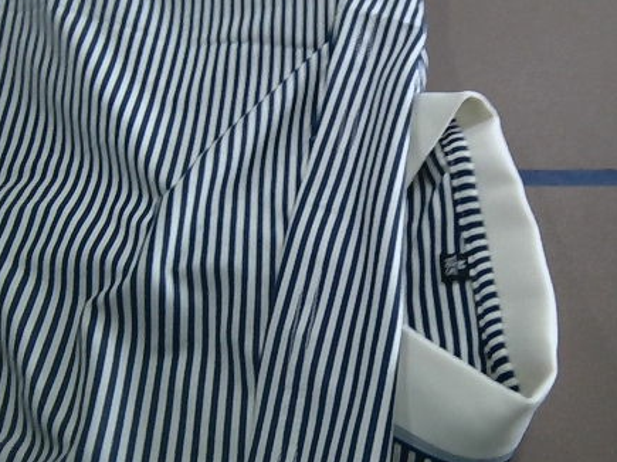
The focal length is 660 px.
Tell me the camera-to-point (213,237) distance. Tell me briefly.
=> Looks like 320 mm.
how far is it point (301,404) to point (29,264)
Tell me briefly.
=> It's about 152 mm.
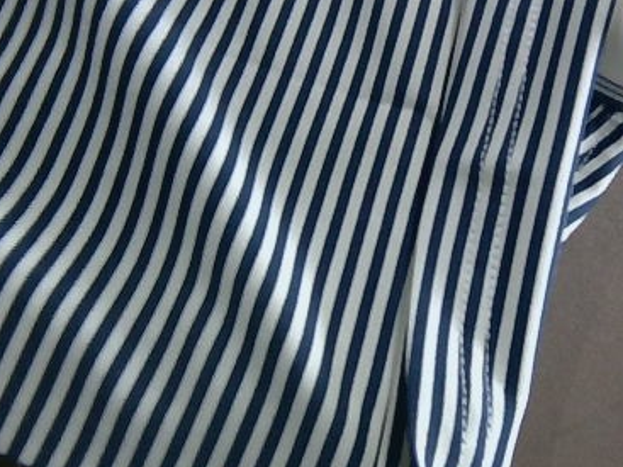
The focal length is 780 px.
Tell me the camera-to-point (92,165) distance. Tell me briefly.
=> Looks like 200 mm.
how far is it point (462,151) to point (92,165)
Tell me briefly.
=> It's about 92 mm.
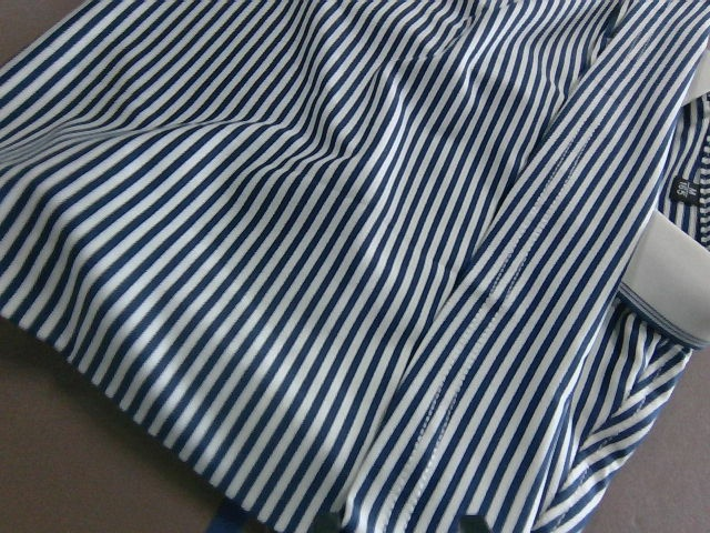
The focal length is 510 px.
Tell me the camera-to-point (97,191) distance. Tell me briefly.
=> Looks like 188 mm.
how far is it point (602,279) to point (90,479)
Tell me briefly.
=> It's about 214 mm.
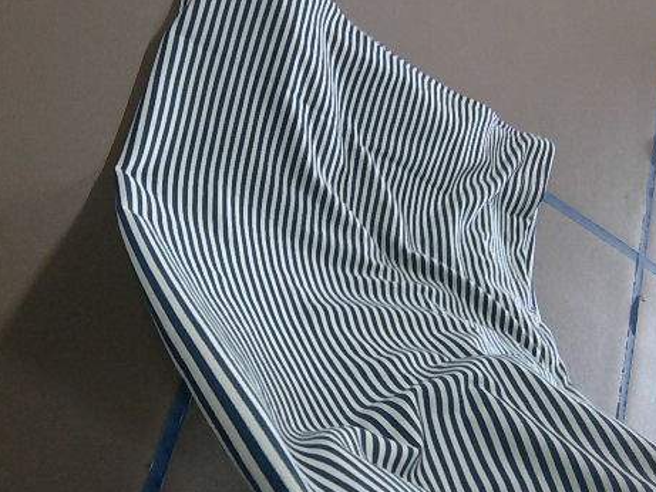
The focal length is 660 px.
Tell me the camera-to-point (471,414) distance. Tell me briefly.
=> Looks like 411 mm.
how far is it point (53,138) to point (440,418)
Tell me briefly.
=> It's about 277 mm.
